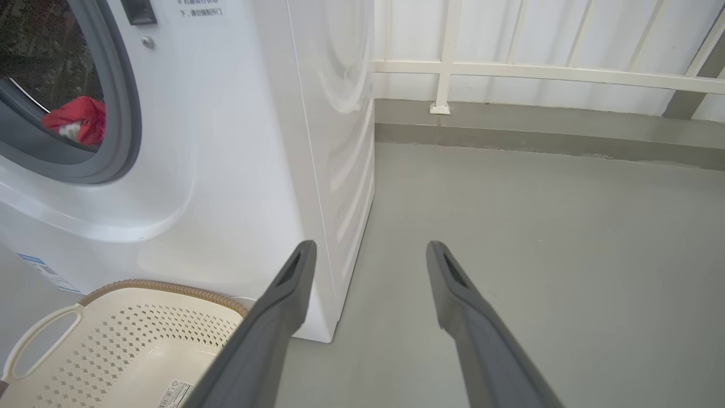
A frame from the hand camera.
Point (602, 115) and point (194, 16): which of them is farther from the lens?
a. point (194, 16) b. point (602, 115)
b.
Distance of point (358, 221) from the lens?
a. 27.6 cm b. 58.9 cm
b.
What is the distance between the camera and point (146, 360)?
a. 47.6 cm b. 29.3 cm
a.
From this vantage point, how far off is point (553, 360)?
a. 45.6 cm b. 26.8 cm
a.
